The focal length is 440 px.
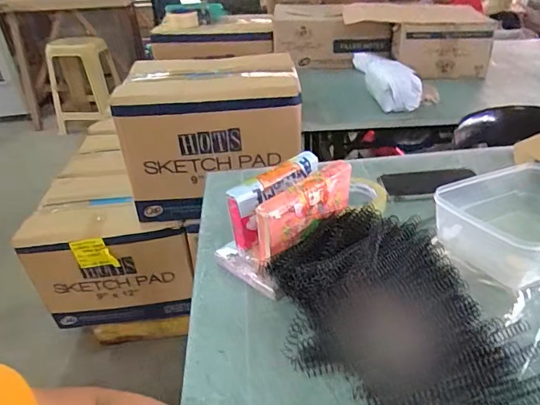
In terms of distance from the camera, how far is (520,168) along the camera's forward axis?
63.9 centimetres

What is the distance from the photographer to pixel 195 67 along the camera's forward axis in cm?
145.3

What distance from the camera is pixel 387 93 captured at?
135.3 cm

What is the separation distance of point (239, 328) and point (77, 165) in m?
1.471

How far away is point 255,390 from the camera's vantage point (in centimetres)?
44.6

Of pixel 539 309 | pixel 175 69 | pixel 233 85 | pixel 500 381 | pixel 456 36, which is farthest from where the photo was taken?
pixel 456 36

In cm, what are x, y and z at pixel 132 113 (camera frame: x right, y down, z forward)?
(-36.1, -23.6, 120.3)

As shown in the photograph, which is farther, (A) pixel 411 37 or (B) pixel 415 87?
(A) pixel 411 37

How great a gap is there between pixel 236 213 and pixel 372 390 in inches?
10.18

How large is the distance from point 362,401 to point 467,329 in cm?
13.6

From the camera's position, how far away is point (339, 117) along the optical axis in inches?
52.28

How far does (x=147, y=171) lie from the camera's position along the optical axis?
50.62 inches

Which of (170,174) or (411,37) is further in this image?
(411,37)

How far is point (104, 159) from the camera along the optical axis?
1817 mm

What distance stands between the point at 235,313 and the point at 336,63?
1460 millimetres

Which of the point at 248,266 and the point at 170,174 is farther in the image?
the point at 170,174

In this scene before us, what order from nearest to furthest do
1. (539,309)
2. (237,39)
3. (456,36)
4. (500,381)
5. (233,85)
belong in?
(500,381)
(539,309)
(233,85)
(456,36)
(237,39)

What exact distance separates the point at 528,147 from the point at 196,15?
5.145 ft

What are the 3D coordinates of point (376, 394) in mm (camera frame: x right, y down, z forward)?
(102, 184, 419)

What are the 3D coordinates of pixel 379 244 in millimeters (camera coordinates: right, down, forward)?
(125, 48, 497)

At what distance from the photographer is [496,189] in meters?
0.635

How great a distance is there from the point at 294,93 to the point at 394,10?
0.804 m

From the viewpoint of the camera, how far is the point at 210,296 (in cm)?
55.9
